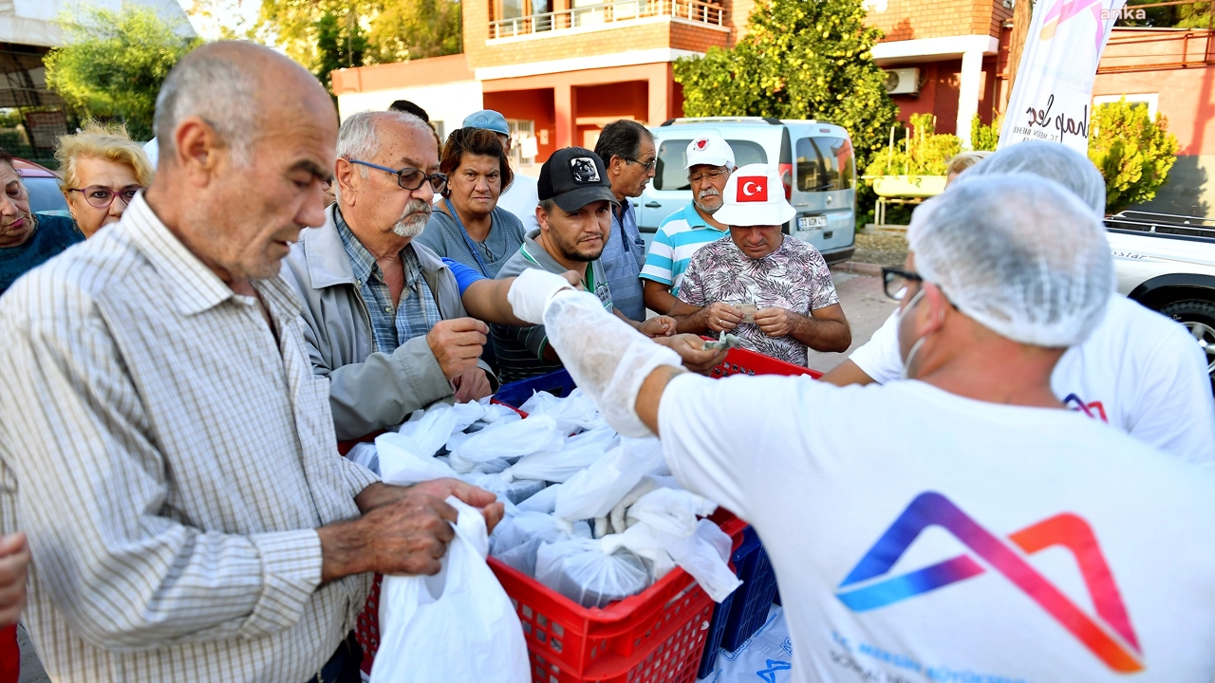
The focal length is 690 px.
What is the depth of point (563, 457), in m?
1.700
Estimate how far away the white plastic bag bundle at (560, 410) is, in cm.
195.0
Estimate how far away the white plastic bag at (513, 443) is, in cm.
173.8
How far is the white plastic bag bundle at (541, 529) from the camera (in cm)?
147.0
